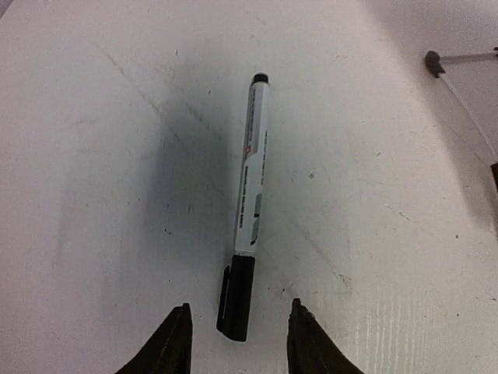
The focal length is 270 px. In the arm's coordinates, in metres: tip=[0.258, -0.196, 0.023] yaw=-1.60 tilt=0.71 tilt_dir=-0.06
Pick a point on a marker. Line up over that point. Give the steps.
Marker: at (232, 323)
Where the gripper would land: (242, 305)
Offset right in the picture ≈ -0.005 m
Offset up in the picture ≈ -0.009 m
Picture right, in the arm's axes = (cos(yaw), sin(yaw)) = (cos(-1.60), sin(-1.60)) = (-0.029, -1.000)
Picture up, in the arm's axes = (-sin(yaw), cos(yaw)) = (1.000, -0.029)
Move = offset right × picture right + offset up × picture up = -0.005 × (-0.029, -1.000) + (-0.009) × (1.000, -0.029) = (-0.009, 0.005) m
New position = tip + move = (0.258, -0.196) + (-0.009, 0.005) = (0.249, -0.191) m
Length of the move = √((-0.009)² + 0.005²) = 0.010 m
Already lined up (within 0.02 m)? 0.010 < 0.02, so yes
